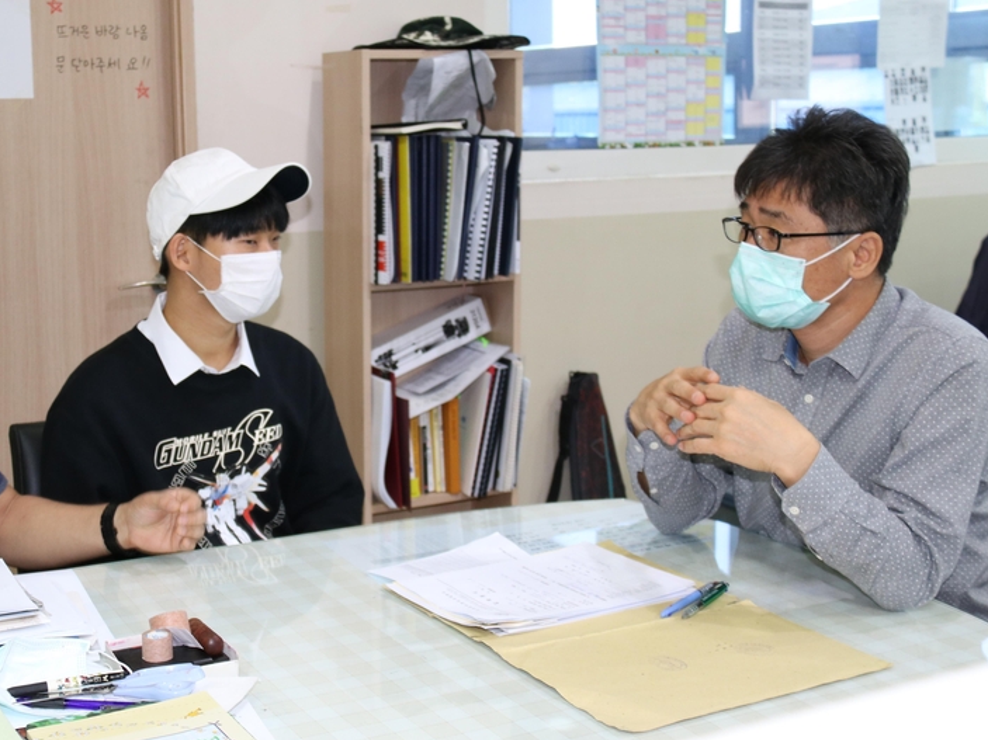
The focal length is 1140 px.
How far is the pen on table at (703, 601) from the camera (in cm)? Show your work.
Endpoints: (682, 617), (726, 582)
Real size ≈ 7.0 cm
Size in the image = √((726 − 682)² + (617 − 582)²) = 56 px
Distance from the camera = focal length × real size / size in the image = 1140 × 7.0 / 56 = 142.5 cm
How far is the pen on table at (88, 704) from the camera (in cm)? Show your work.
Endpoints: (25, 702), (125, 707)
Real size ≈ 9.9 cm
Size in the image = √((125 − 25)² + (707 − 702)²) = 100 px
Distance from the camera = focal length × real size / size in the image = 1140 × 9.9 / 100 = 112.9 cm
